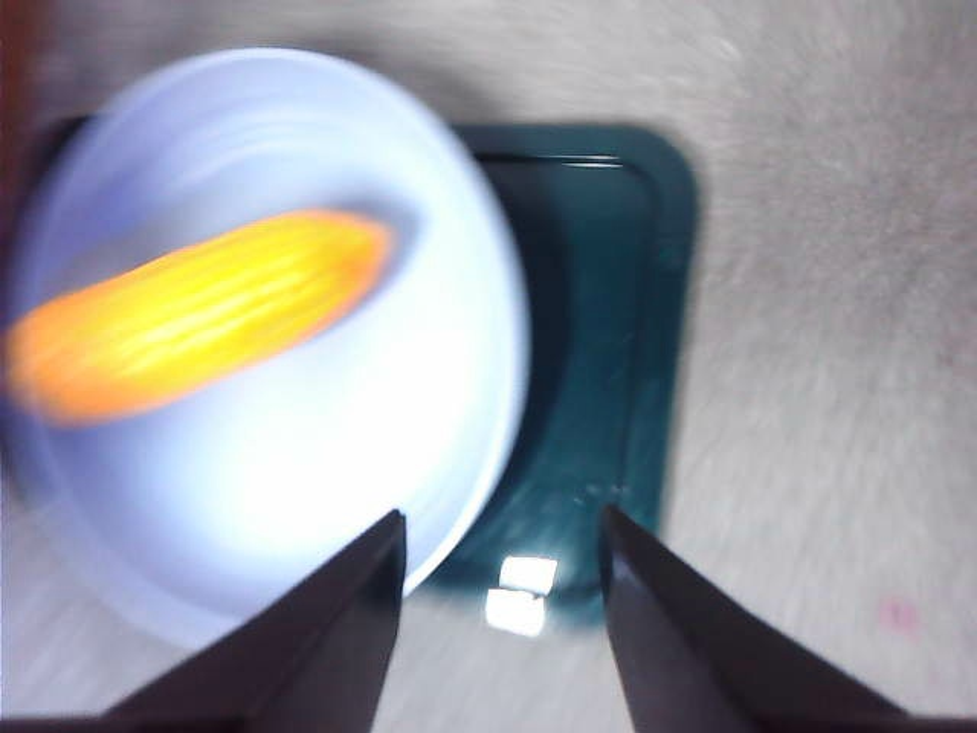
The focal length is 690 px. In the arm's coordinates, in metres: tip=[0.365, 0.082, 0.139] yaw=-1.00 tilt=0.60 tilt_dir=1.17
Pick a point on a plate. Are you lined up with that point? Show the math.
Plate: at (382, 443)
Where the gripper would land, going straight down: (617, 492)
Offset right in the picture ≈ -0.082 m
Offset up in the picture ≈ 0.015 m
Picture right, in the arm's axes = (cos(yaw), sin(yaw)) = (cos(-1.00), sin(-1.00)) = (0.540, -0.841)
Picture up, in the arm's axes = (-sin(yaw), cos(yaw)) = (0.841, 0.540)
Move = offset right × picture right + offset up × picture up = -0.082 × (0.540, -0.841) + 0.015 × (0.841, 0.540) = (-0.032, 0.077) m
New position = tip + move = (0.365, 0.082) + (-0.032, 0.077) = (0.333, 0.159) m
Distance to move = √((-0.032)² + 0.077²) = 0.083 m
Lined up (within 0.02 m)? 0.083 ≥ 0.02, so no
